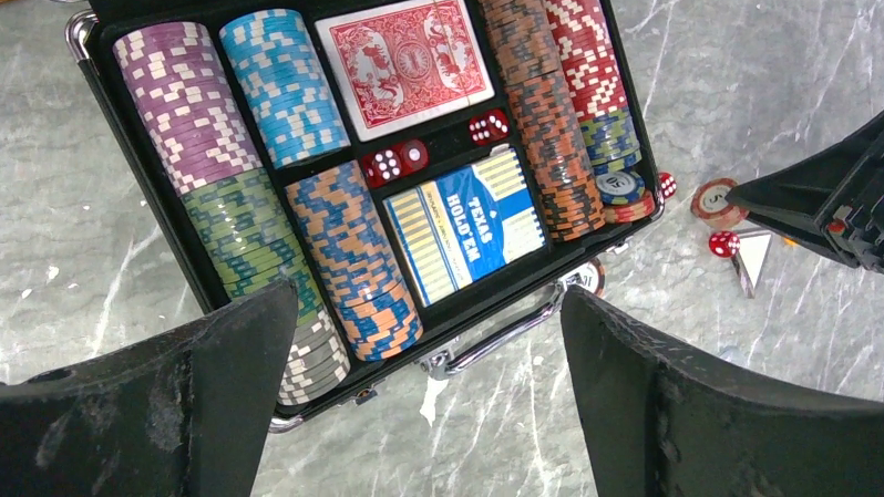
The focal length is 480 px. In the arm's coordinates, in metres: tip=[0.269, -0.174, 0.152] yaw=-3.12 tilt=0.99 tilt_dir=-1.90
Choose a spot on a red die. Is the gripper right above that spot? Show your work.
Red die: pixel (722, 241)
Going straight down, the gripper lands at: (343, 271)
Offset right in the image ≈ 0.337 m
Offset up in the image ≈ 0.019 m
Image right, in the arm's axes = (cos(yaw), sin(yaw)) = (cos(-3.12), sin(-3.12)) = (-1.000, -0.022)
Image up, in the arm's axes = (-sin(yaw), cos(yaw)) = (0.022, -1.000)
Move = offset right * image right + offset up * image up = 0.337 * (-1.000, -0.022) + 0.019 * (0.022, -1.000) = (-0.337, -0.026) m
Goal = tip + move = (0.269, -0.174) + (-0.337, -0.026) = (-0.068, -0.200) m
Length of the move = sqrt((-0.337)^2 + (-0.026)^2) = 0.338 m
Lined up (within 0.02 m)? 0.338 >= 0.02, so no
